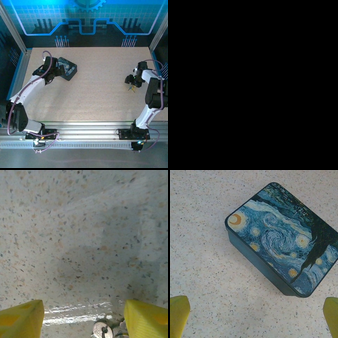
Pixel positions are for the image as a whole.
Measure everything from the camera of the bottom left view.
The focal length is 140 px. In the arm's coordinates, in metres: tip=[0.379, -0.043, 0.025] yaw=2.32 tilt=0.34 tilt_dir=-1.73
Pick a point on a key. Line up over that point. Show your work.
Key: at (102, 330)
Where the gripper would land: (87, 296)
Error right in the picture ≈ 0.012 m
Error up in the picture ≈ -0.029 m
Picture right, in the arm's axes = (cos(yaw), sin(yaw)) = (cos(2.32), sin(2.32)) = (-0.681, 0.732)
Picture up, in the arm's axes = (-sin(yaw), cos(yaw)) = (-0.732, -0.681)
Move = error right × picture right + error up × picture up = 0.012 × (-0.681, 0.732) + (-0.029) × (-0.732, -0.681) = (0.013, 0.029) m
Goal = tip + move = (0.379, -0.043) + (0.013, 0.029) = (0.392, -0.014) m
Distance to move = √(0.013² + 0.029²) = 0.032 m
Already lined up (within 0.02 m)? 0.032 ≥ 0.02, so no
